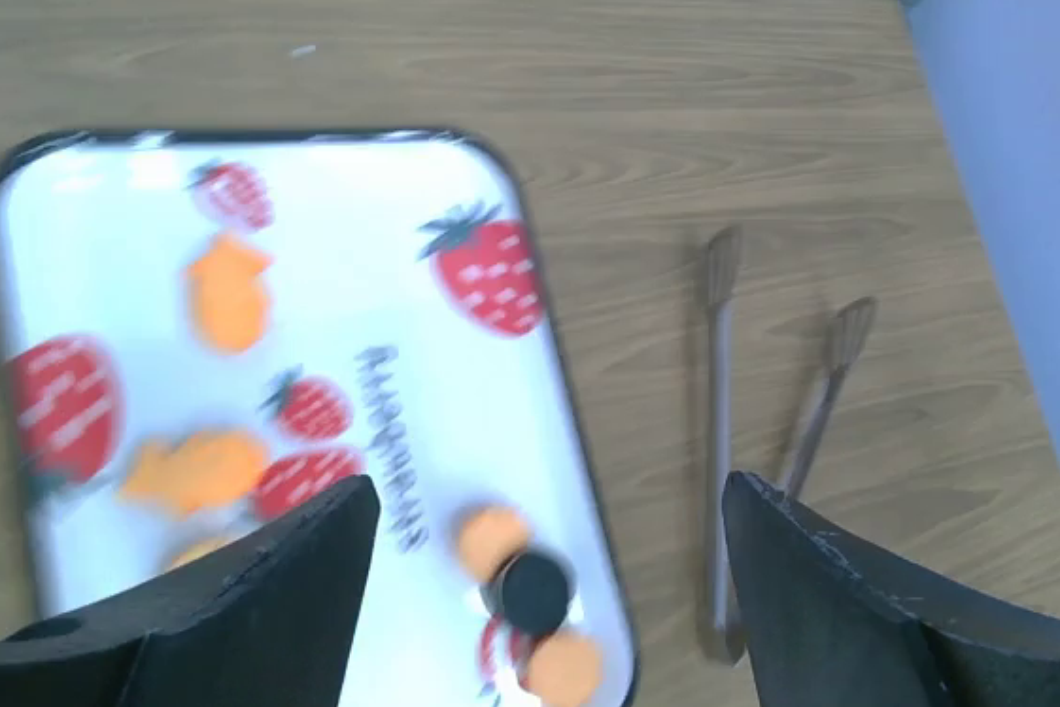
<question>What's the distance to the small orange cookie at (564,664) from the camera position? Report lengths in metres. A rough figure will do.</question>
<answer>Approximately 0.38 m</answer>
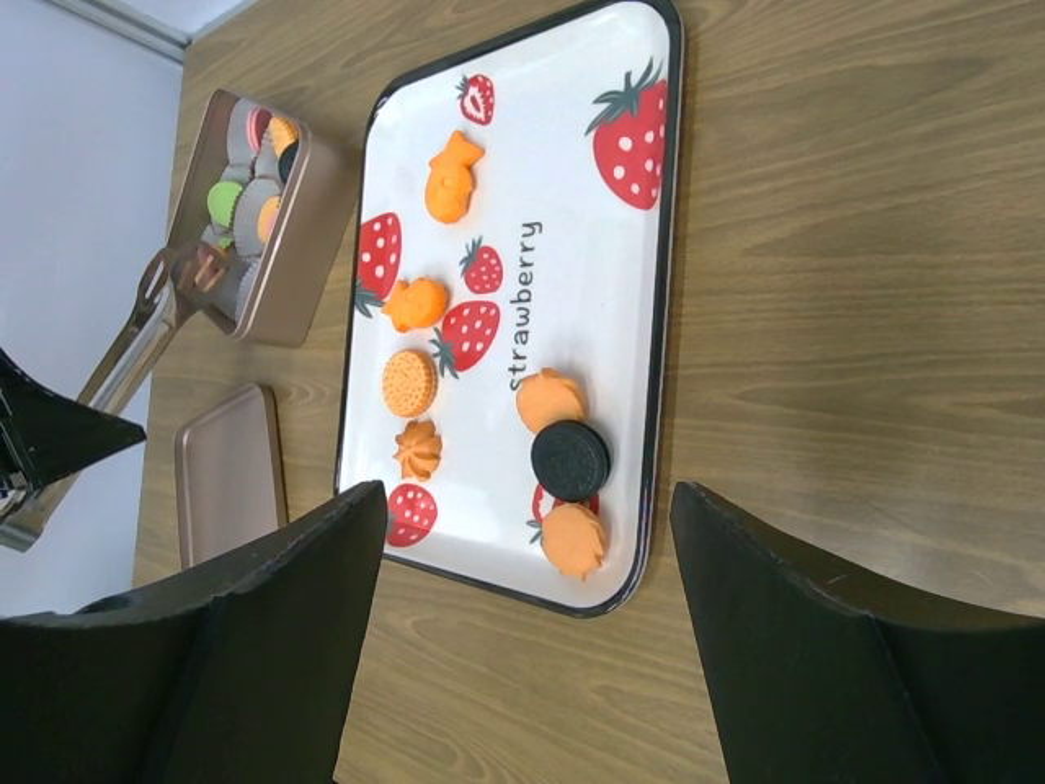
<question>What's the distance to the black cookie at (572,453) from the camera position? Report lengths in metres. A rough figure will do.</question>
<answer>Approximately 0.35 m</answer>
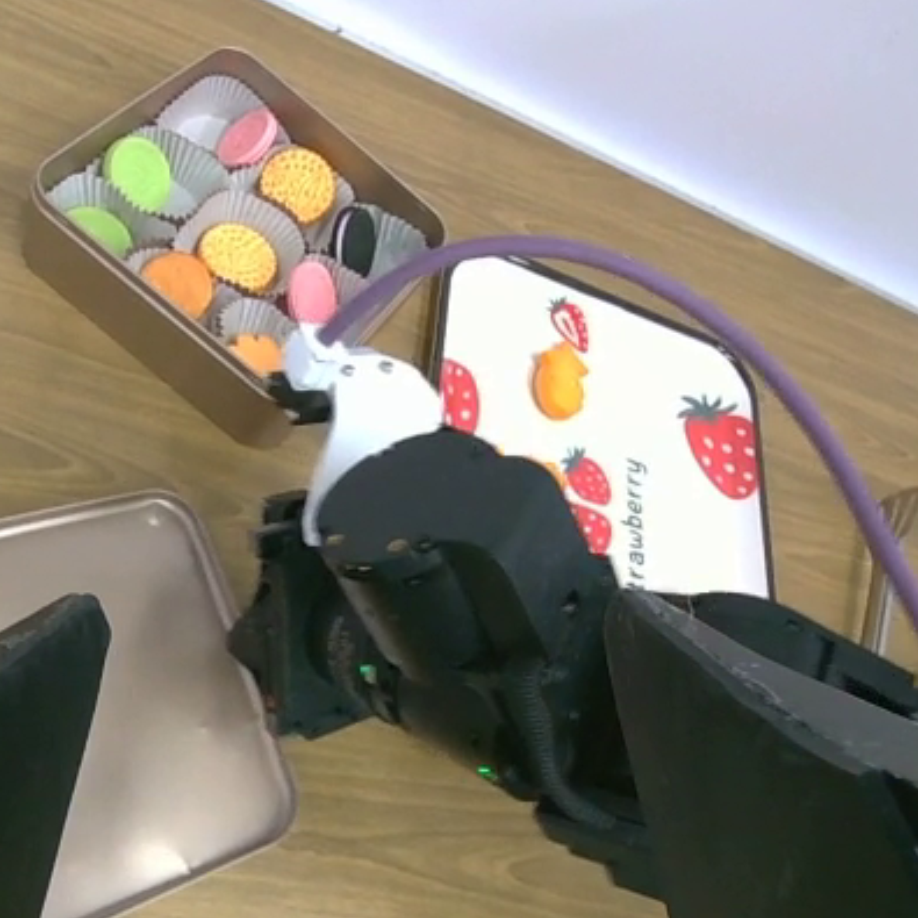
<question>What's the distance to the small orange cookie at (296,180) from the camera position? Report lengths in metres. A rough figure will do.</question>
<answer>Approximately 0.57 m</answer>
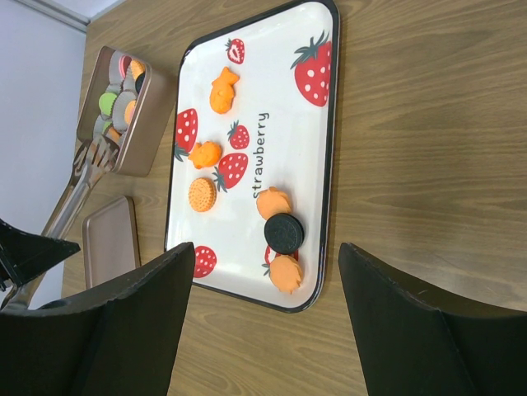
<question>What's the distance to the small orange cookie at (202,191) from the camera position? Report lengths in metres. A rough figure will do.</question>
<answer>Approximately 0.45 m</answer>
